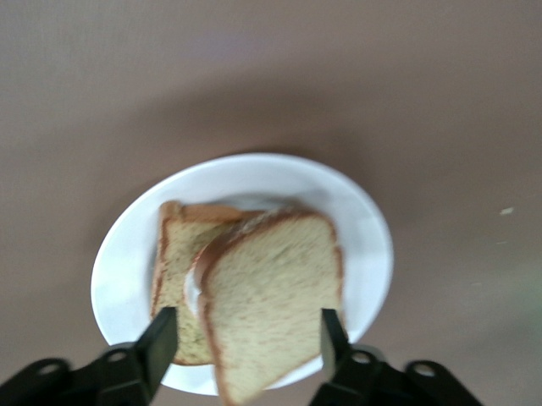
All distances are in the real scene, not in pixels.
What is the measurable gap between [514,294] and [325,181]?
0.30 metres

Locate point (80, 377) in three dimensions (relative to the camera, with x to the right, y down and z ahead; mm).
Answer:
(-64, 58, 108)

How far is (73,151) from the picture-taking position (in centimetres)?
21.3

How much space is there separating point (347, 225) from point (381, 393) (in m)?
0.15

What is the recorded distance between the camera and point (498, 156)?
281 millimetres

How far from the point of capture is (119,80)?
201mm

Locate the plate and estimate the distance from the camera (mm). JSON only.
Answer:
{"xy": [135, 244], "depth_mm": 220}

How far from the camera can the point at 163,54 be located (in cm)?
20.0

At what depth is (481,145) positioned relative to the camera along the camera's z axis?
0.27m

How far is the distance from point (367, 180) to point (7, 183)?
0.26 metres

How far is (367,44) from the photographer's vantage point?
0.22m

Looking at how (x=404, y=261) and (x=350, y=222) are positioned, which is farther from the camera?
(x=404, y=261)

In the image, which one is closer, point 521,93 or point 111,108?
point 111,108

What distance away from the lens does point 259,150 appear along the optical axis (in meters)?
0.24

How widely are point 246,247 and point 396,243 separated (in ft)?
0.54

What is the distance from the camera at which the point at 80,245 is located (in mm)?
240

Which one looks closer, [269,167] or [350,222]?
[269,167]

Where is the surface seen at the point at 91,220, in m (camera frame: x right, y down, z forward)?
(-0.130, 0.011, 0.234)
